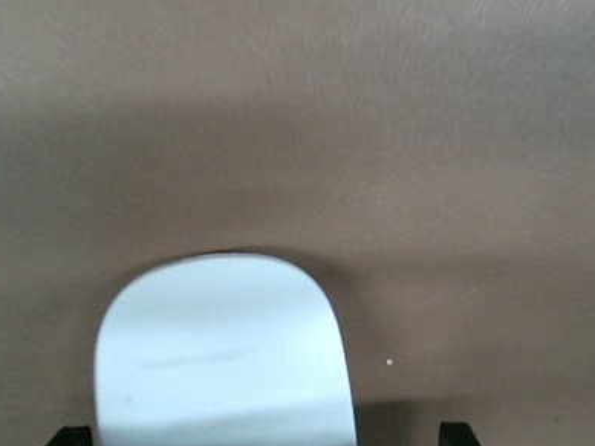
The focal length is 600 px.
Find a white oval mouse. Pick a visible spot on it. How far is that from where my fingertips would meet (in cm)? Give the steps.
Where the fingertips would meet: pixel (268, 436), depth ≈ 16.4 cm
White oval mouse: pixel (228, 426), depth ≈ 13.7 cm
Forward = object depth − fingertip depth = 13.7 − 16.4 = -2.7 cm
Right of the fingertips ≈ -0.8 cm
Down from the fingertips ≈ -1.3 cm
Straight-line distance = √(forward² + right² + down²) = √((-2.7)² + (-0.8)² + (-1.3)²) = 3.1 cm
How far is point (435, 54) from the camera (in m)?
0.137
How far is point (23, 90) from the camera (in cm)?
13.2
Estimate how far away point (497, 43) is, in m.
0.137
